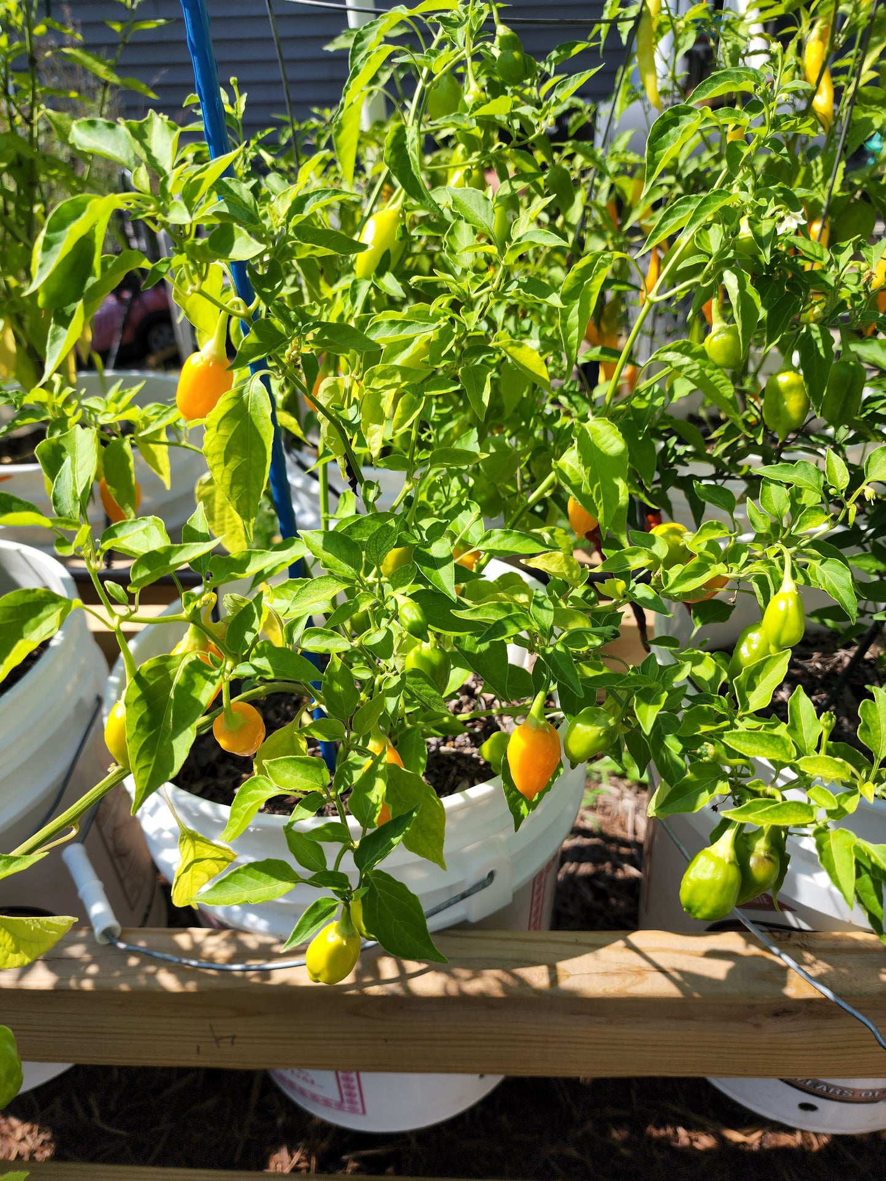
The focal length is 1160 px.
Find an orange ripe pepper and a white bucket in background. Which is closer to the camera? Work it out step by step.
Orange ripe pepper: pixel (205, 377), depth ≈ 60.4 cm
White bucket in background: pixel (431, 882), depth ≈ 75.4 cm
Compare the depths: 60.4 < 75.4
Answer: orange ripe pepper
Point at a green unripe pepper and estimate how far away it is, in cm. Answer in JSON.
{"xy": [785, 613], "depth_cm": 58.8}
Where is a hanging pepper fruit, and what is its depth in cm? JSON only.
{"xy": [818, 73], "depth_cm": 82.4}
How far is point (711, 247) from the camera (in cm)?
63.1
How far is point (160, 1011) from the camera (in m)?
0.73
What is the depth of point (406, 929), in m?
0.56
